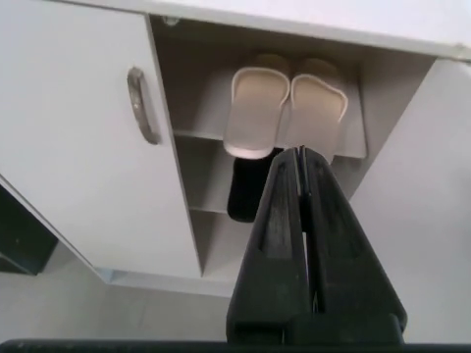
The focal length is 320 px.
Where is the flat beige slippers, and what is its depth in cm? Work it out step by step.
Position in the image: (257, 103)
Edge pixels: (231, 102), (281, 109)
Apparent size = √((281 − 231)² + (109 − 102)²) = 50 px
True size ≈ 8.6 cm
Distance = focal length × true size ÷ apparent size = 320 × 8.6 ÷ 50 = 55.0 cm
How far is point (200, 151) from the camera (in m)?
0.718
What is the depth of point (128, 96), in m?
0.401
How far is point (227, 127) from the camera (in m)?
0.523
